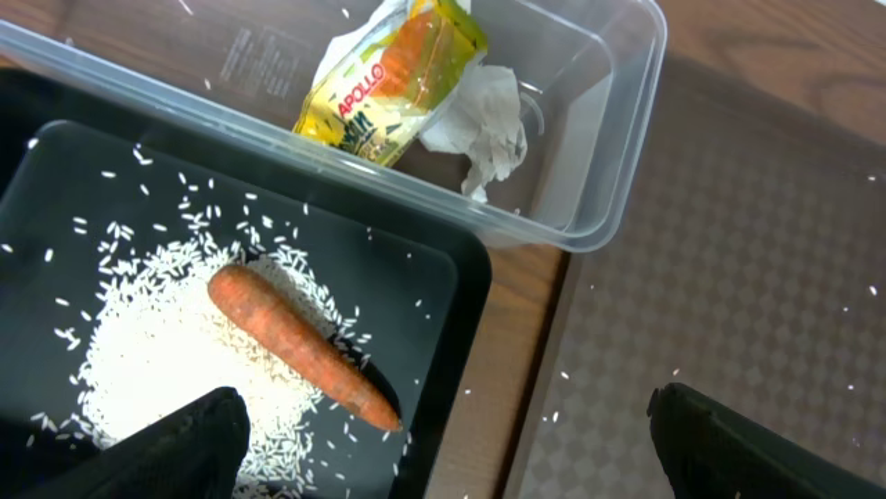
Before approaching the black tray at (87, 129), how far must I move horizontally and vertically to be lined up? Answer in a sentence.
Answer: 19.9 centimetres to the left and 2.4 centimetres up should do it.
Relative to the gripper, is the carrot at (244, 295) on the left? Reply YES or NO.
Answer: YES.
How far ahead of your fingertips is the black tray, counting only the way the gripper faces? Tell me briefly.
Answer: 18.0 centimetres.
Where along the depth axis is the carrot at (244, 295), counting from the camera? Answer in a sentence.
Answer: It's roughly 22.6 centimetres from the lens.
